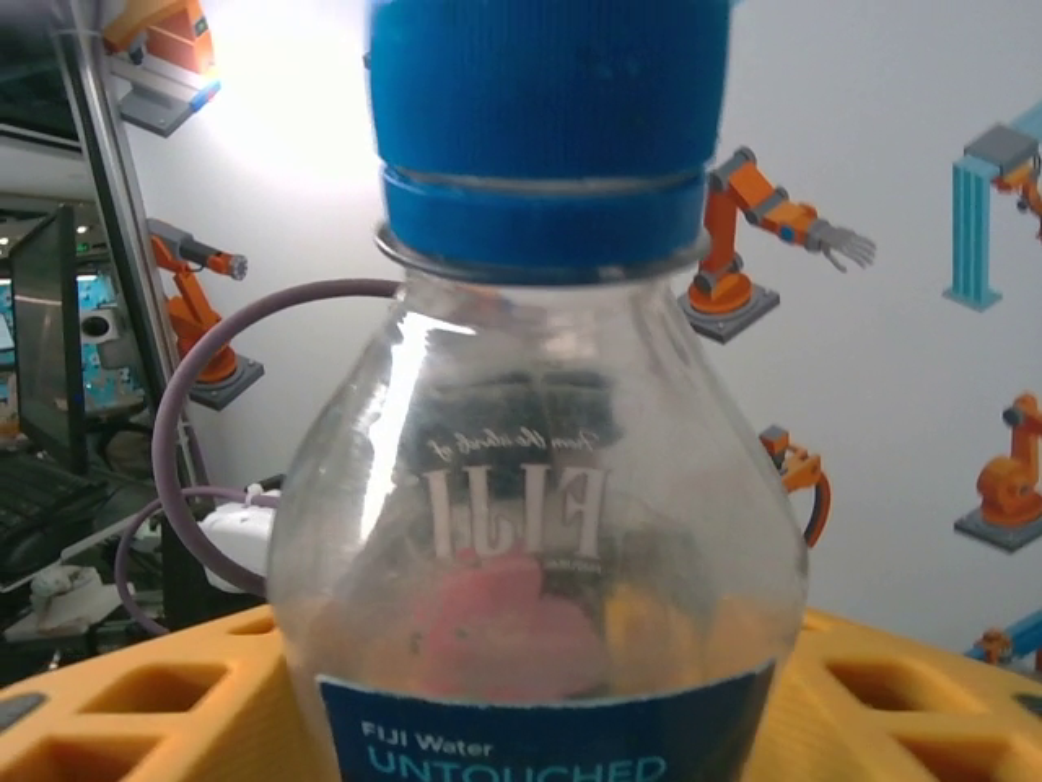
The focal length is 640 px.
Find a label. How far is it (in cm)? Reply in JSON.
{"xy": [678, 737], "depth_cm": 6.6}
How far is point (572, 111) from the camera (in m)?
0.062
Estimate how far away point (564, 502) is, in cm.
6.5
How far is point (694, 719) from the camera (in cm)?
6.6
